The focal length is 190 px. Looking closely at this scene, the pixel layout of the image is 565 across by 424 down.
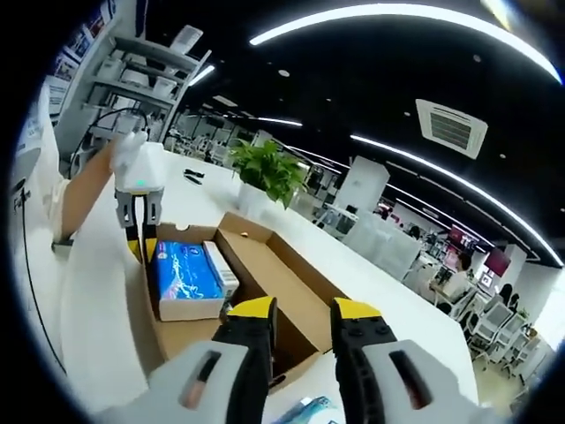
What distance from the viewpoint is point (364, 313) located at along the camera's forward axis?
0.086 m

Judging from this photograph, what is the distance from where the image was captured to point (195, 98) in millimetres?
4014

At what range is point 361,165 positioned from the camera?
502.2 centimetres

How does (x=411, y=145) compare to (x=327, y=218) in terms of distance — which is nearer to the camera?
(x=411, y=145)

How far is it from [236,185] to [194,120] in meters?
4.957

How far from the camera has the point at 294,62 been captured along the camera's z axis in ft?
7.121

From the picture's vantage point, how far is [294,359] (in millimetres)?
184

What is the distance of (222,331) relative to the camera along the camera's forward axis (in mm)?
67

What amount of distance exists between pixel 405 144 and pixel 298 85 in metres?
2.248

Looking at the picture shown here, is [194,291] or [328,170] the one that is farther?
[328,170]

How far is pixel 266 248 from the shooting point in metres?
0.439

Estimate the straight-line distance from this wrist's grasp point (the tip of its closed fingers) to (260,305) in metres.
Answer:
0.048

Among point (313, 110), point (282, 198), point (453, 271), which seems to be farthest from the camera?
point (313, 110)

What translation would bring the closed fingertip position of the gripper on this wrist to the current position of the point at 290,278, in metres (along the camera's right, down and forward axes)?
(-0.024, 0.069, 0.225)

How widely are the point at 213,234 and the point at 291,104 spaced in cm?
425.1

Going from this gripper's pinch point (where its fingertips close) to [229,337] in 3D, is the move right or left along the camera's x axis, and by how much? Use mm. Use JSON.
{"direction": "left", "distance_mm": 40}

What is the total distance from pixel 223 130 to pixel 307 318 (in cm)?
543.2

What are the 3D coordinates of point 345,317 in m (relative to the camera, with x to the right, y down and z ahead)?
(0.025, 0.052, 0.083)

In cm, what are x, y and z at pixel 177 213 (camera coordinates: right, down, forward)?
(-37.1, -0.6, 49.4)

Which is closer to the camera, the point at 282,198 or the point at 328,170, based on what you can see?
the point at 282,198

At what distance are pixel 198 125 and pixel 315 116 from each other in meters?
3.473

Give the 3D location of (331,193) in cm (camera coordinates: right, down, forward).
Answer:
(95.8, -60.0, 513.5)

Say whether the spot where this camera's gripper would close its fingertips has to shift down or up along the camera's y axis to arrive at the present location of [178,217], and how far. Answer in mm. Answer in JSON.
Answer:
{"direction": "up", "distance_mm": 48}

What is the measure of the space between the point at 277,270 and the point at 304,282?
0.224 ft

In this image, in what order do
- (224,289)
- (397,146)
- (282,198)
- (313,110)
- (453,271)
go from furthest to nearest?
1. (313,110)
2. (397,146)
3. (453,271)
4. (282,198)
5. (224,289)

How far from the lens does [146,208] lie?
0.212m

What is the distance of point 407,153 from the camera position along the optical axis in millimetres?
3085
